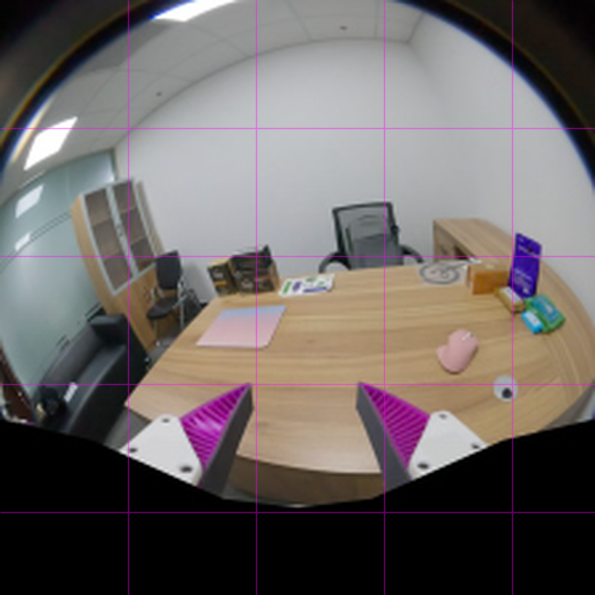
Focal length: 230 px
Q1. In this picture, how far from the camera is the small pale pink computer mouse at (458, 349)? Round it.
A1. About 15 inches.

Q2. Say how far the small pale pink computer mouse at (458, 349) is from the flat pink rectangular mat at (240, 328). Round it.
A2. About 24 inches.

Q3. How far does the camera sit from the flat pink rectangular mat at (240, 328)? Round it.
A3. About 28 inches.

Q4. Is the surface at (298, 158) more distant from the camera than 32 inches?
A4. Yes.

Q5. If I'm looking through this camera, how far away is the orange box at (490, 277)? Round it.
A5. About 20 inches.

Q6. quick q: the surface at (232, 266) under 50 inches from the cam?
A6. Yes.

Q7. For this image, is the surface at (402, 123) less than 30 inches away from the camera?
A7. No.

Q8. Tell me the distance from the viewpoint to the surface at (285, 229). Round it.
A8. About 80 inches.

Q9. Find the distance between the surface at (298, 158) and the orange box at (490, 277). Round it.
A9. About 67 inches.

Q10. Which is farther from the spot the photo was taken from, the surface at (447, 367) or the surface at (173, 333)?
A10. The surface at (173, 333).

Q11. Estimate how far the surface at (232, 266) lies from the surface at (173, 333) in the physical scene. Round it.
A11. About 71 inches.

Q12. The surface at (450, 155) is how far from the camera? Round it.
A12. About 52 inches.

